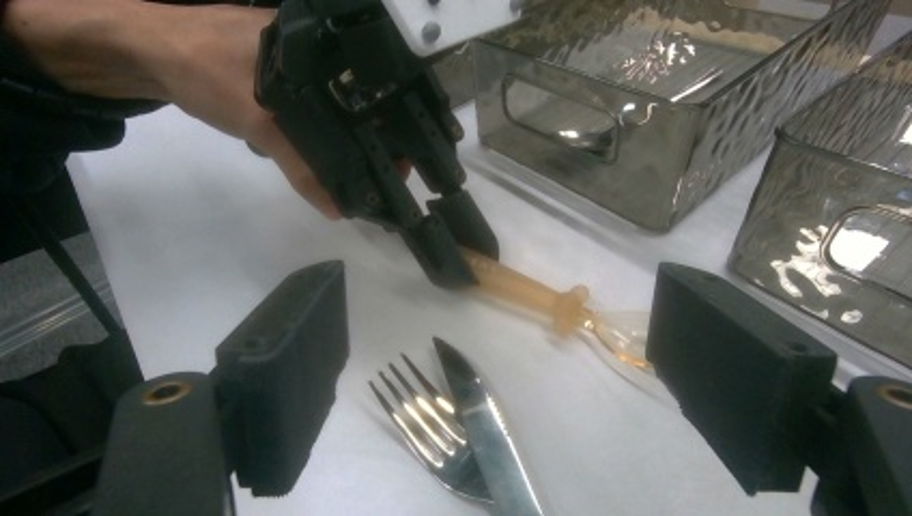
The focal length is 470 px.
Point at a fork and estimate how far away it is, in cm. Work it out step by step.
Location: (429, 426)
Opposite edges: (411, 451), (454, 422)
Span in the image = sqrt((454 - 411)^2 + (451 - 422)^2) = 52 px
Real span ≈ 2.0 cm
Distance = focal length * real span / span in the image = 470 * 2.0 / 52 = 18.1 cm
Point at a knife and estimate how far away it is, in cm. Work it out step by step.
Location: (480, 416)
Opposite edges: (466, 435), (502, 420)
Span in the image = sqrt((502 - 466)^2 + (435 - 420)^2) = 39 px
Real span ≈ 1.5 cm
Distance = focal length * real span / span in the image = 470 * 1.5 / 39 = 18.1 cm
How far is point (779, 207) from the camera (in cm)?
19.2
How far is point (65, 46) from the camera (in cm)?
21.4
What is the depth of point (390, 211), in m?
0.204
